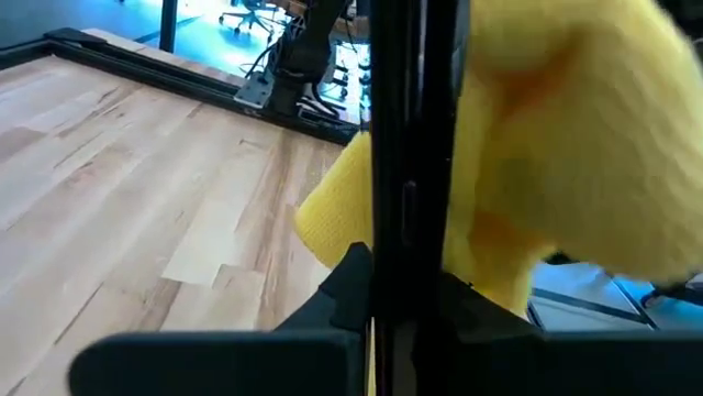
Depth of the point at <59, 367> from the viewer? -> 9.0 in.
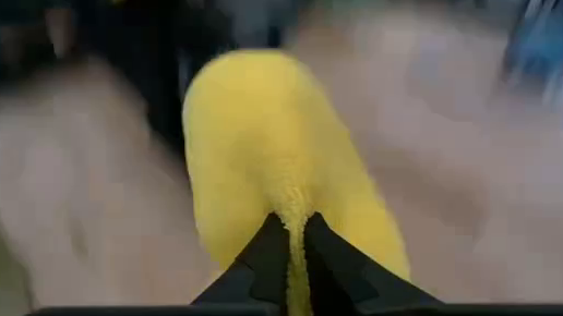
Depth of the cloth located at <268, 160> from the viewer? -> 4.5 in.
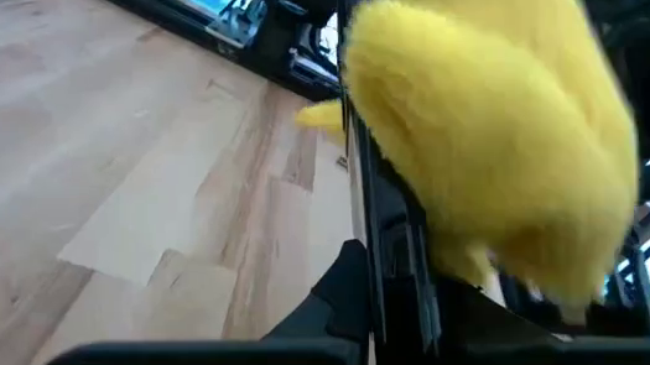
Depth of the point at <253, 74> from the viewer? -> 21.2 in.
